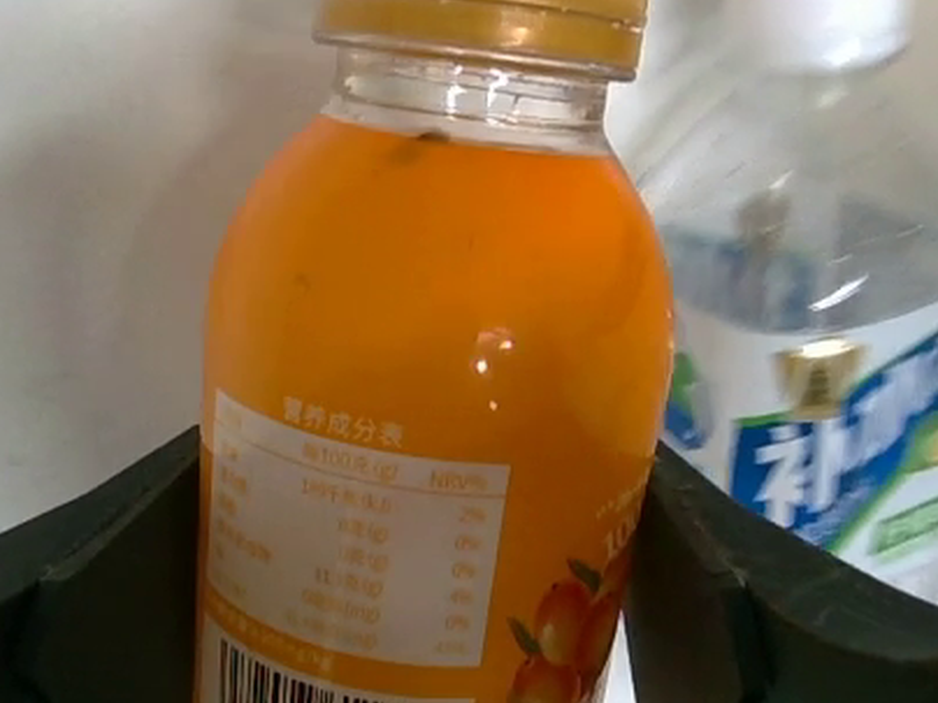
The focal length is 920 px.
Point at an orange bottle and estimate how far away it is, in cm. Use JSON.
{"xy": [435, 453], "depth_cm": 9.7}
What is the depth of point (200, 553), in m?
0.120
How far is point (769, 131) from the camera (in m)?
0.168
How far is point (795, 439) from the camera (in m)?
0.173
